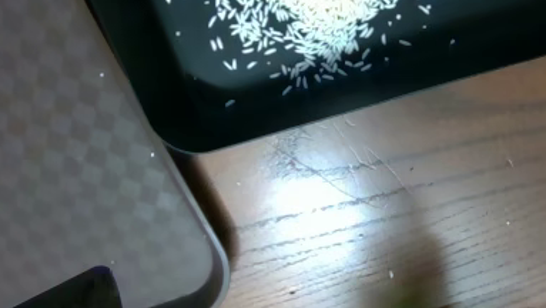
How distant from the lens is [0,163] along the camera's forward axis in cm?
32.0

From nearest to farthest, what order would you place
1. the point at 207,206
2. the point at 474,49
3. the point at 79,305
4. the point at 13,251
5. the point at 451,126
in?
the point at 79,305
the point at 474,49
the point at 451,126
the point at 207,206
the point at 13,251

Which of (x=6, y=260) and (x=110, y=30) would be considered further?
(x=6, y=260)

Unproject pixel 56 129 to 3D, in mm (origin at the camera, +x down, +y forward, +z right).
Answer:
(-16, 304, -131)

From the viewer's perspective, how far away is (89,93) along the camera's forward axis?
0.954 feet

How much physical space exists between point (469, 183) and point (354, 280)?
4.01 inches

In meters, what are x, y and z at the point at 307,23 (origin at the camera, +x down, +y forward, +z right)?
(-0.071, 0.250, 0.019)

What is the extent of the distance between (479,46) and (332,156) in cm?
10.5

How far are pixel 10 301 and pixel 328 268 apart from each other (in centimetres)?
23.1

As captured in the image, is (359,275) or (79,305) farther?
(359,275)

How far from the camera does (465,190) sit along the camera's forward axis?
0.273 meters

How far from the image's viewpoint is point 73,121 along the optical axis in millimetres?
300

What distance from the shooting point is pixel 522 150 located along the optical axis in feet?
0.843

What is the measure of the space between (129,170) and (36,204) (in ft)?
0.233

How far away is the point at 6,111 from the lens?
30.5cm

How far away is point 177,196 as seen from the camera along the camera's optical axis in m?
0.307

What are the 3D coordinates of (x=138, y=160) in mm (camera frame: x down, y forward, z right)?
(4, 302, -81)

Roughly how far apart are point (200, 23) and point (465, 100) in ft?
0.511

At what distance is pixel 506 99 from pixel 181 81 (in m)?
0.187

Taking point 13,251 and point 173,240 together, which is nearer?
point 173,240

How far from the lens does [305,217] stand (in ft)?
0.980

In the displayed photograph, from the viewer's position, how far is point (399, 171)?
0.276 metres

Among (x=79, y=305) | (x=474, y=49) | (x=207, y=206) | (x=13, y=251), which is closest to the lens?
(x=79, y=305)
